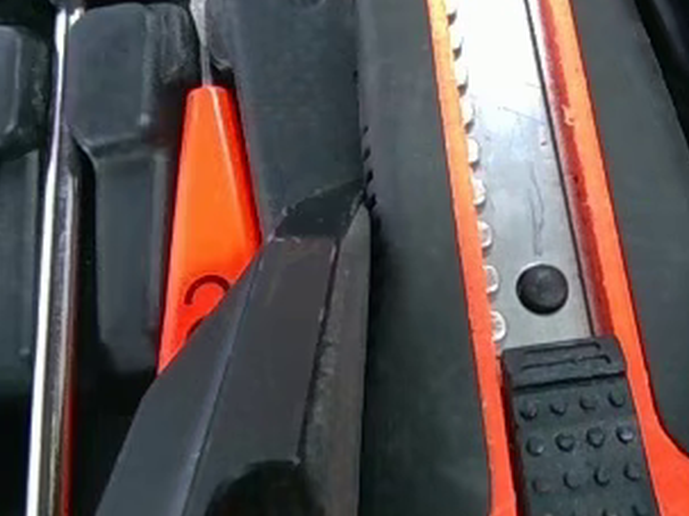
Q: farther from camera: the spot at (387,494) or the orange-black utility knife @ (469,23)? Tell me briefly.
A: The orange-black utility knife @ (469,23).
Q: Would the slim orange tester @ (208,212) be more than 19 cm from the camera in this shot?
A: No
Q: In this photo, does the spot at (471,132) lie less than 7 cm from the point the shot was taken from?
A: No
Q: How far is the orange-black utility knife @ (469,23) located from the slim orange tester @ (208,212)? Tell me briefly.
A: Straight line: 4.1 cm.
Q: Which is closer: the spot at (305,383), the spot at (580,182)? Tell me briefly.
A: The spot at (305,383).
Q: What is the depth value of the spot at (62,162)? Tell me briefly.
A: Approximately 12.1 cm.
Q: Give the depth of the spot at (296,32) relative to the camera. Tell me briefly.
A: 11.3 cm from the camera.
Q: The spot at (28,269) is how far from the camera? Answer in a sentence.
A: The camera is 11.9 cm from the spot at (28,269).
